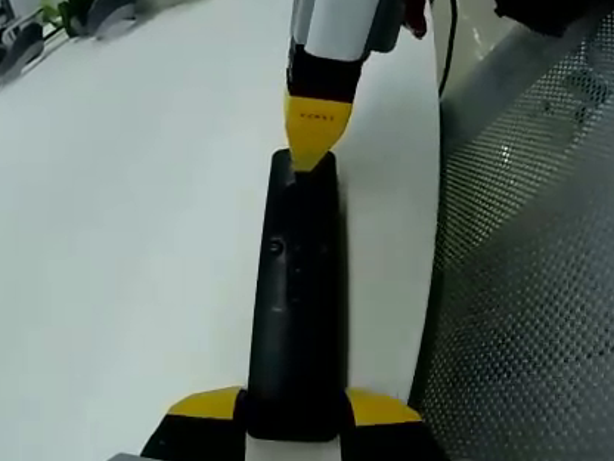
distance camera the white counter at pixel column 89, row 240
(in inches) Digits only. 6.4
distance camera the black remote at pixel column 295, row 299
(in inches) Digits only. 5.0
distance camera the point at column 504, row 73
(in inches) Digits only. 6.8
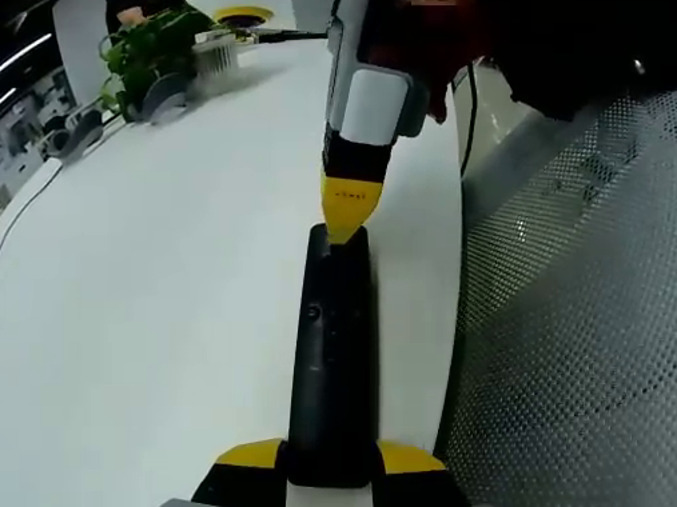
distance camera the point at column 186, row 171
(in inches) Digits only. 10.6
distance camera the point at column 130, row 186
(in inches) Digits only. 10.5
distance camera the white table at pixel column 131, row 319
(in inches) Digits only. 6.1
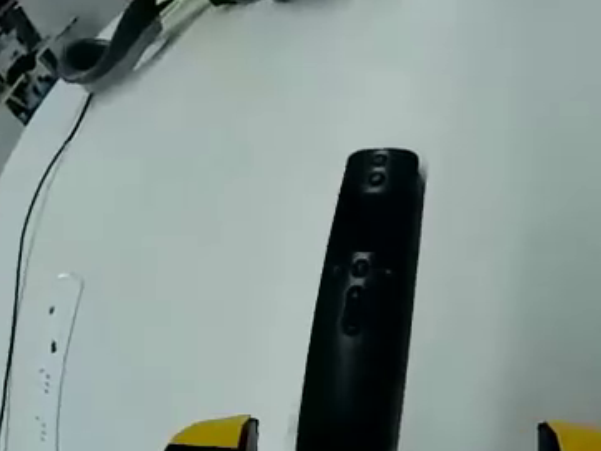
distance camera the white bench at pixel column 600, row 156
(in inches) Digits only. 5.6
distance camera the remote control at pixel column 364, row 312
(in inches) Digits only. 5.6
distance camera the point at column 576, row 279
(in inches) Digits only. 4.8
